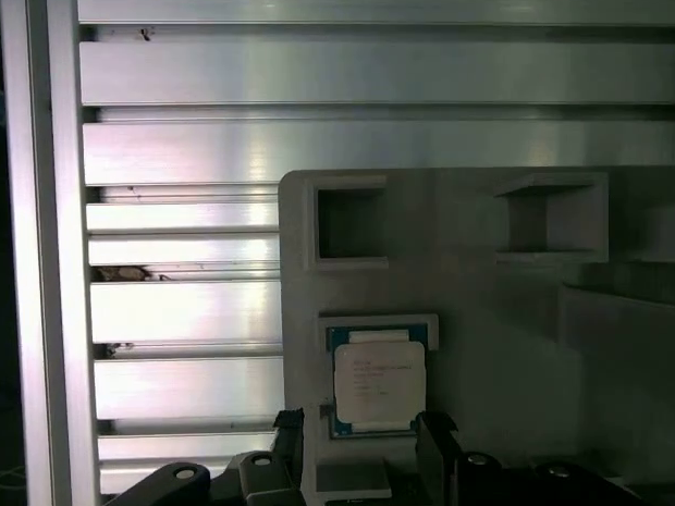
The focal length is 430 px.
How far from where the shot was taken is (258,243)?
0.217 meters

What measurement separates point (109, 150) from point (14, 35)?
70mm

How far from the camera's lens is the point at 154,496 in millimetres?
89

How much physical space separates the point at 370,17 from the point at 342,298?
141mm

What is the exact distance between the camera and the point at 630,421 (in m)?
0.222

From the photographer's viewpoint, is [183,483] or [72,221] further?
[72,221]

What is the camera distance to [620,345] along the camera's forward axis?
0.579 ft

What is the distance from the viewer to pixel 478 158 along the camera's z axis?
219mm

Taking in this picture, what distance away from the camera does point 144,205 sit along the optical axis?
214mm

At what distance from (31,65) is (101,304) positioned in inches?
4.77

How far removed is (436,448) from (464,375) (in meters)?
0.106

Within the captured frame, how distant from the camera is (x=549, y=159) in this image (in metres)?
0.220

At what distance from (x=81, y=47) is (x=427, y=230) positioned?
0.629 ft

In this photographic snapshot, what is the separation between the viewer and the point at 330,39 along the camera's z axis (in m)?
0.215

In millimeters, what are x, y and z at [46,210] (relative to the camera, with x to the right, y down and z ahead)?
(-145, -21, 213)

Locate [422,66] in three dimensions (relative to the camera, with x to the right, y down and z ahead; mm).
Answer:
(43, -93, 217)

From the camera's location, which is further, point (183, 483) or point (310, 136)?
point (310, 136)

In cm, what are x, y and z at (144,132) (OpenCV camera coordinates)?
(-9.5, -6.0, 21.2)

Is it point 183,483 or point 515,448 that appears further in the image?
point 515,448

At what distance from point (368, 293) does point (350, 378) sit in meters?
0.042

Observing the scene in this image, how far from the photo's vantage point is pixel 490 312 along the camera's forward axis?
0.217 meters
